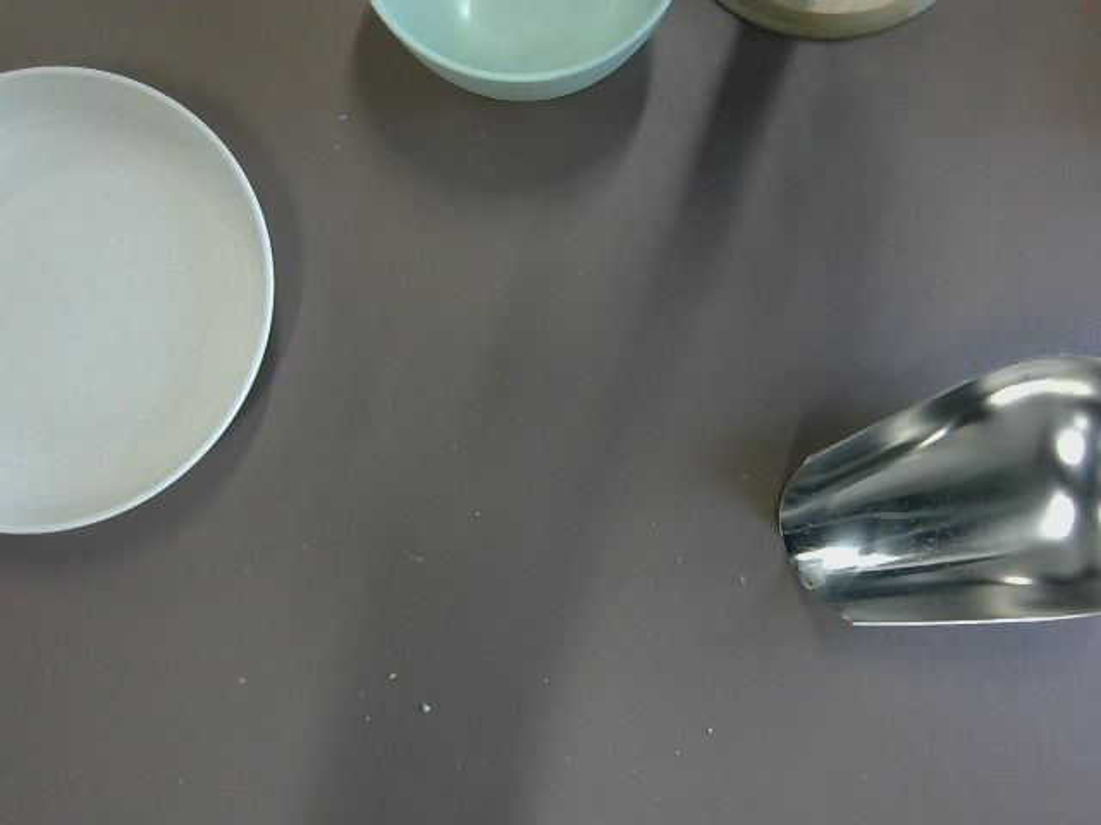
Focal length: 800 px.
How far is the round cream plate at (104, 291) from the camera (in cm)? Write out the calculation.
True span ~ 18.2 cm
Edges: (137, 83), (137, 506)
Span in pixels = 506 - 83 = 423 px
Distance from the camera = focal length * true span / span in pixels = 800 * 18.2 / 423 = 34.4 cm
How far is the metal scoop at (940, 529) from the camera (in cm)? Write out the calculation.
True span ~ 9.5 cm
Edges: (940, 392), (940, 624)
Span in pixels = 624 - 392 = 232 px
Distance from the camera = focal length * true span / span in pixels = 800 * 9.5 / 232 = 32.8 cm
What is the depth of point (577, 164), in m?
0.358
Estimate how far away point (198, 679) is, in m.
0.339
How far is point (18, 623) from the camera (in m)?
0.344
